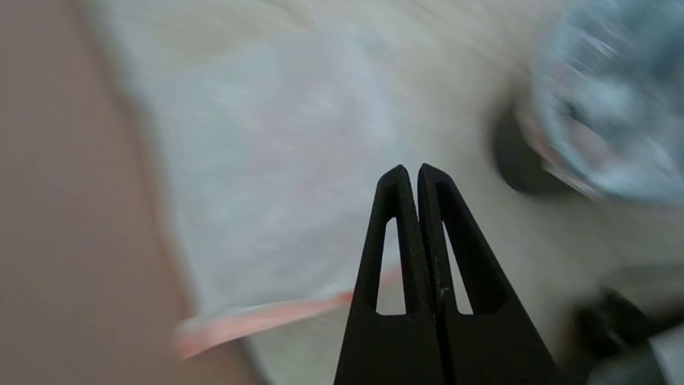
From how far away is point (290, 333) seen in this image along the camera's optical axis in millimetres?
711

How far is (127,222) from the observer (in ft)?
1.626

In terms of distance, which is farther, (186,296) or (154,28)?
(154,28)

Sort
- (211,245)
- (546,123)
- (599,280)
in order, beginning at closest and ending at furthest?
(546,123), (211,245), (599,280)

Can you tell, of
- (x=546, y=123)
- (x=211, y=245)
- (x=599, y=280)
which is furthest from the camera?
(x=599, y=280)

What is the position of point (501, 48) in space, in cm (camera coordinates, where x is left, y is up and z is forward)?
(-28.4, 25.6, 77.5)

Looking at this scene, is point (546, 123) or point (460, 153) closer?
point (546, 123)

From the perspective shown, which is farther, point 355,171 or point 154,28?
point 154,28

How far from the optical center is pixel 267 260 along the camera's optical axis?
0.571 metres

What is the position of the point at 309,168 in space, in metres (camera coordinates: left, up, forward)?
(0.045, 0.034, 0.641)

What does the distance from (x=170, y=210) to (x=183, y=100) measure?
0.194m

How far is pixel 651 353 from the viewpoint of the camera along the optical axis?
0.488 metres

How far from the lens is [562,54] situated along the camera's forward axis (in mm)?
477

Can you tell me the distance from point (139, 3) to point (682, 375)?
3.227ft

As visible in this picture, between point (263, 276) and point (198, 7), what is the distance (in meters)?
0.521

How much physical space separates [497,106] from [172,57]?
57.0 cm

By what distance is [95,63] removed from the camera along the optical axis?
25.28 inches

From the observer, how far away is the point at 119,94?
0.673 m

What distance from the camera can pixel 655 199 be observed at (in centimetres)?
44.9

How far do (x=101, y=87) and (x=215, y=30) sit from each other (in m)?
0.247

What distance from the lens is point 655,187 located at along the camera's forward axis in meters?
0.451

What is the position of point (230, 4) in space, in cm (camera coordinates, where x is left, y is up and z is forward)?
(19.7, 33.4, 80.9)
